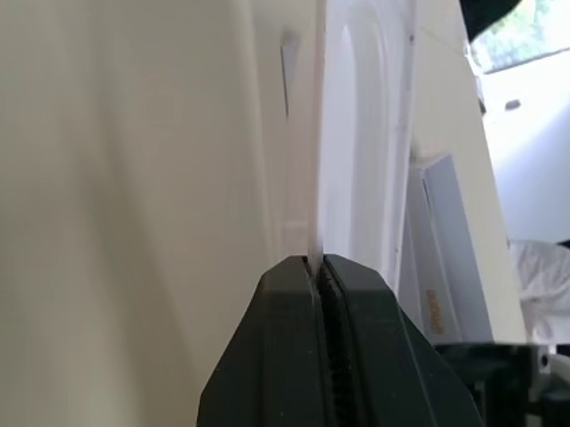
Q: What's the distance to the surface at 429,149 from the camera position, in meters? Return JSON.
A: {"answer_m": 0.470}
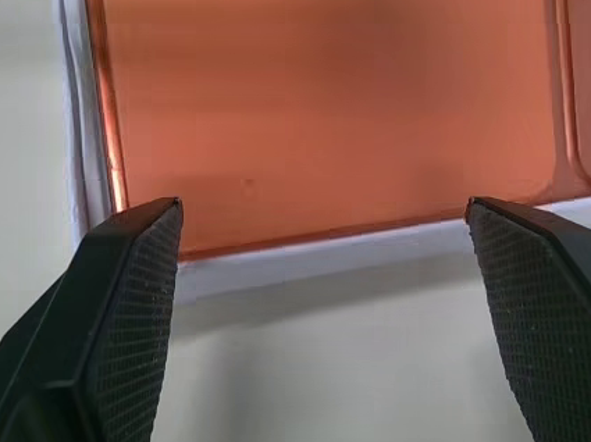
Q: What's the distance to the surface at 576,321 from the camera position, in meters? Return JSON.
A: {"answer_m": 0.068}
